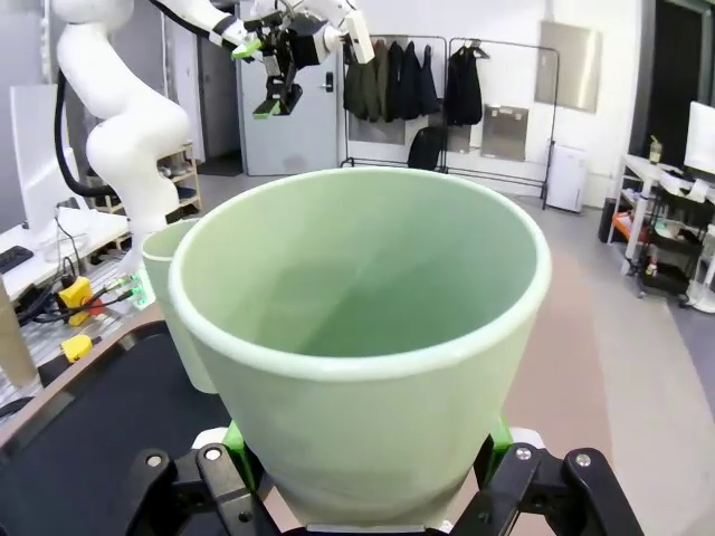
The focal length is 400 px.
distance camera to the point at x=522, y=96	324.4 centimeters
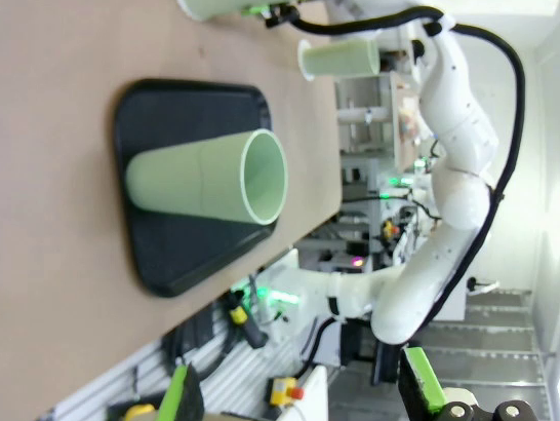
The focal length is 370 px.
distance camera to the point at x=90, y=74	33.4 centimeters
